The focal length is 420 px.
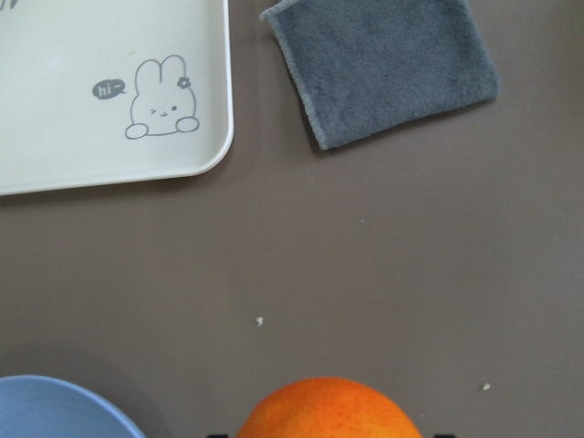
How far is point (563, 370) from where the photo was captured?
248mm

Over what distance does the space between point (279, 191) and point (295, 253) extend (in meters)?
0.045

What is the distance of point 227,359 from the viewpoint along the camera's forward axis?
0.289m

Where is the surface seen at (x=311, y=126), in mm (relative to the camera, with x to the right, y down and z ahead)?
(12, -61, 284)

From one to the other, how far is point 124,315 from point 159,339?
3.3 centimetres

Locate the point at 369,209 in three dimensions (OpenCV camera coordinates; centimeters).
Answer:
(5.1, -0.6, 28.4)

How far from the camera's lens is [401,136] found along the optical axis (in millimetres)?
286

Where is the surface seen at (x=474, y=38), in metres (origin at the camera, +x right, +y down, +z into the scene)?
(0.116, -0.115, 0.271)

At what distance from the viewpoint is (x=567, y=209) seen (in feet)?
0.854

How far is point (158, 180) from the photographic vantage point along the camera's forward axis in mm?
316

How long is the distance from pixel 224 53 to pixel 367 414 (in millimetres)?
257

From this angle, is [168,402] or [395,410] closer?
[395,410]

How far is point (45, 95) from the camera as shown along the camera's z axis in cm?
34.4

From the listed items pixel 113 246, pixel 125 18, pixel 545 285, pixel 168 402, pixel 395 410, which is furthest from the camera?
pixel 125 18

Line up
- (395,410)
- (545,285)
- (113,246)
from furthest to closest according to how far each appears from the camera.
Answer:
(113,246)
(545,285)
(395,410)

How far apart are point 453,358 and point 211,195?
0.194 metres

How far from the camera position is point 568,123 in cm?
26.6

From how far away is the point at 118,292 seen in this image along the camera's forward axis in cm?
31.1

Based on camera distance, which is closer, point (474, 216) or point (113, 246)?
point (474, 216)

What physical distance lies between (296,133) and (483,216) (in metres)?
0.137

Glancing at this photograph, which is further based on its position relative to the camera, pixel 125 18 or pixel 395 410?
pixel 125 18

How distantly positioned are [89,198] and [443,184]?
26.0 cm

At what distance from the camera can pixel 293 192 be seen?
0.295 meters
